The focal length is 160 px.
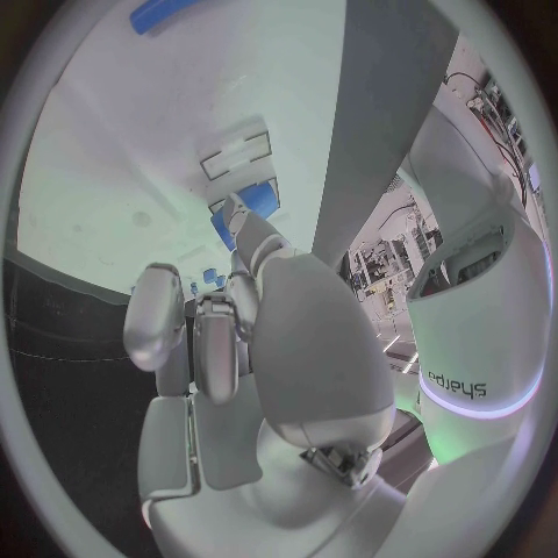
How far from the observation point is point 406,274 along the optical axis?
219.8 cm

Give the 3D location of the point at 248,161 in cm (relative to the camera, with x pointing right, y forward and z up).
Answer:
(-2.0, 11.2, 7.6)

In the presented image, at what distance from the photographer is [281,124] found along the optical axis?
10.4cm

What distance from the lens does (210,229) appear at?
0.18 m

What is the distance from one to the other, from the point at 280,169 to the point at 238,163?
49 mm

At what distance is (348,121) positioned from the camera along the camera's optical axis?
0.361 ft

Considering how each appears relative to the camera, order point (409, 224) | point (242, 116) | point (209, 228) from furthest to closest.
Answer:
1. point (409, 224)
2. point (209, 228)
3. point (242, 116)

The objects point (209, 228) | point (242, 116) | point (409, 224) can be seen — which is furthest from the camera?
point (409, 224)

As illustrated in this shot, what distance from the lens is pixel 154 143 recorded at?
0.08 meters

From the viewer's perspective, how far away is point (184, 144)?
0.297 ft

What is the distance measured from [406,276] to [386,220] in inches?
40.06

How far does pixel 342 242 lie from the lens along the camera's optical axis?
37.7 centimetres

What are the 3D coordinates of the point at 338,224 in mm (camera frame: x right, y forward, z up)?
(132, 288, 86)

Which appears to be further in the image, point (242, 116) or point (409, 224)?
point (409, 224)

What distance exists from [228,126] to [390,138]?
190 millimetres

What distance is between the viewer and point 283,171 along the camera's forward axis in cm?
14.6

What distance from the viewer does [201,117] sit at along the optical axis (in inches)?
3.15

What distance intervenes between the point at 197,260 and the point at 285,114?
0.668 ft

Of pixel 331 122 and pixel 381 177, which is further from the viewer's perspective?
pixel 381 177

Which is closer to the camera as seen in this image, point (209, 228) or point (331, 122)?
point (331, 122)

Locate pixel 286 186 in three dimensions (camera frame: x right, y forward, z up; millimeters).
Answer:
(15, 165, 84)

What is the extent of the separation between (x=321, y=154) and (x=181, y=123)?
131 millimetres

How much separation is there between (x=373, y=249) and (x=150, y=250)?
11.365 ft
